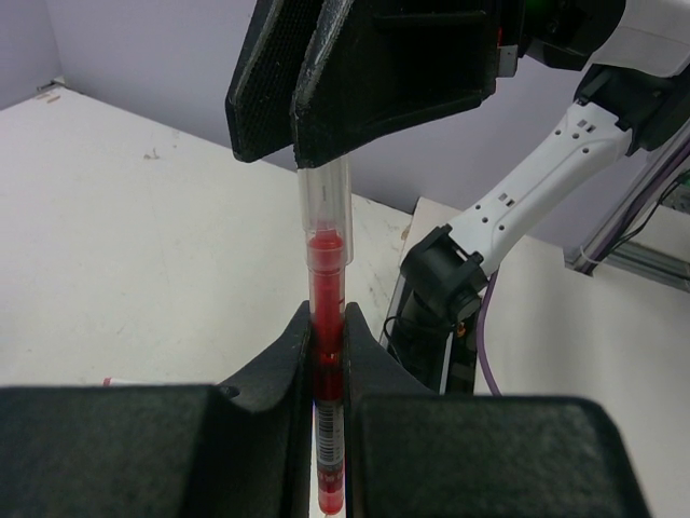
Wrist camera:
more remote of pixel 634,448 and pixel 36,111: pixel 36,111
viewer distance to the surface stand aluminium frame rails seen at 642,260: 30.9 inches
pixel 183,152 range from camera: 28.0 inches
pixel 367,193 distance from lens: 30.7 inches
